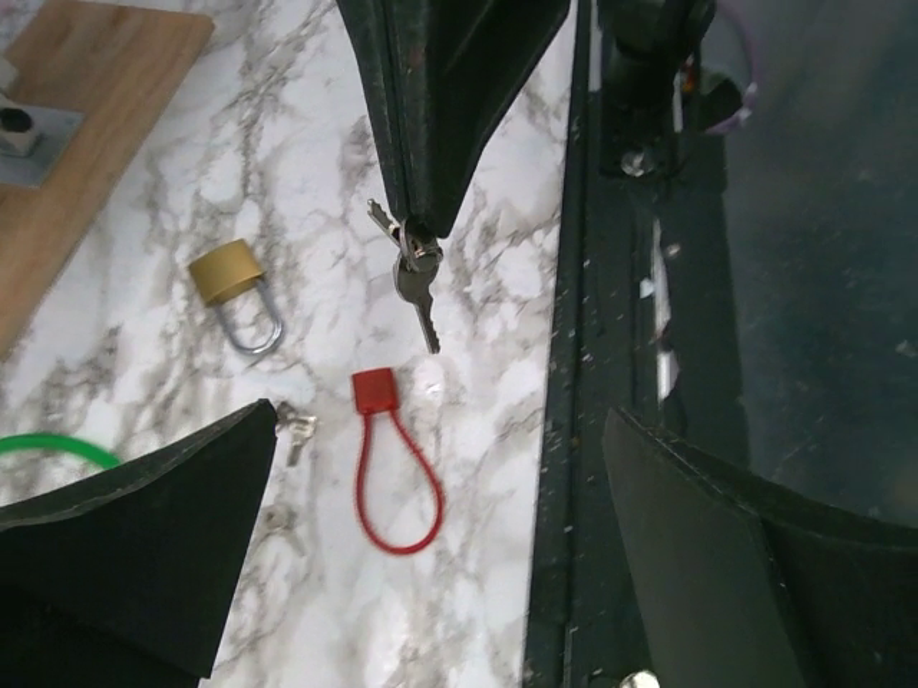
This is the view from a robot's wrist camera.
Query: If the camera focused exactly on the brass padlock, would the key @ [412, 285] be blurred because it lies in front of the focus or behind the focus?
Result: in front of the focus
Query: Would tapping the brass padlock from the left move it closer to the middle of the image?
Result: yes
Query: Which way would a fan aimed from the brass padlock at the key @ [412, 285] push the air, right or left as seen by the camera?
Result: right
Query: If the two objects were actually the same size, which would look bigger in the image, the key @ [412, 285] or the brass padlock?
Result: the key
